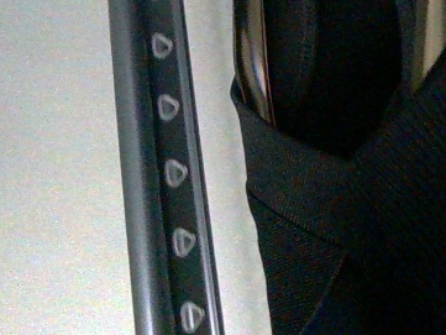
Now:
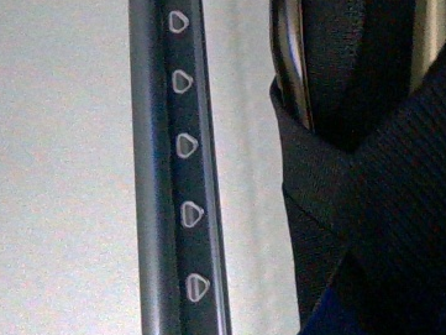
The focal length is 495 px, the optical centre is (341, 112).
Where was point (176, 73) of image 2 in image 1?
[156, 47]
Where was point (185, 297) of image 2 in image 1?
[175, 261]
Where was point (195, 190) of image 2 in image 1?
[181, 159]
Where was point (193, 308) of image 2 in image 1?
[183, 271]
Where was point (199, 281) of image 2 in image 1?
[188, 245]
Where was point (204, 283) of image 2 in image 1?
[193, 247]
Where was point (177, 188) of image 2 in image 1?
[162, 157]
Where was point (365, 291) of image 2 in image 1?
on the gripper
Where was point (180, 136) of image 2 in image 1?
[164, 108]
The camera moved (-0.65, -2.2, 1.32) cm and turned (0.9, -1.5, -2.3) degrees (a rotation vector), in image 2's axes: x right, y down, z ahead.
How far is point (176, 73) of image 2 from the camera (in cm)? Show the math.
In image 1: (156, 47)
Lens distortion: small
Corrected for the turn = (156, 47) rotated by (-0.9, 1.5, 2.3) degrees = (174, 48)
Shift in y = 48 − 73 = -25 px
Pixels from centre = 48 − 112 = -64 px
Depth = (focal length × move down − pixels from centre × move ahead) / shift = (495 × (-2.2) − (-64) × 1.32) / (-25) = (-1089 − (-84.48)) / (-25) = -1004.52 / (-25) = 40.2 cm
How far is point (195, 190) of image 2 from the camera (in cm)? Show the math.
In image 1: (181, 159)
Lens distortion: small
Corrected for the turn = (181, 159) rotated by (-0.9, 1.5, 2.3) degrees = (193, 160)
Shift in y = 160 − 190 = -30 px
Pixels from centre = 160 − 112 = 48 px
Depth = (focal length × move down − pixels from centre × move ahead) / shift = (495 × (-2.2) − 48 × 1.32) / (-30) = (-1089 − 63.36) / (-30) = -1152.36 / (-30) = 38.4 cm
